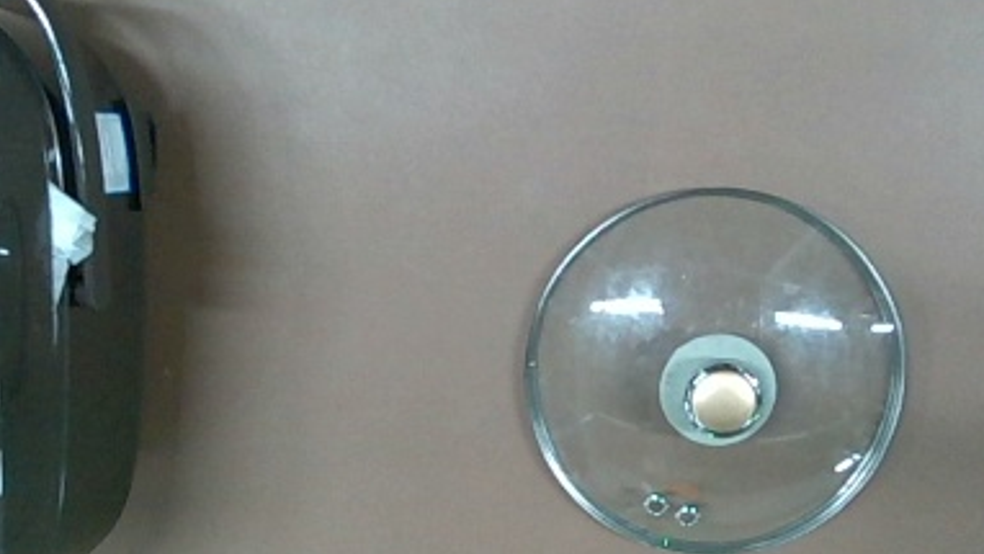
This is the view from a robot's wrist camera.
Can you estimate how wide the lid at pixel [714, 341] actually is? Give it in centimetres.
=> 23.8
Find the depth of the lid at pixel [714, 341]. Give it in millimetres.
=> 610
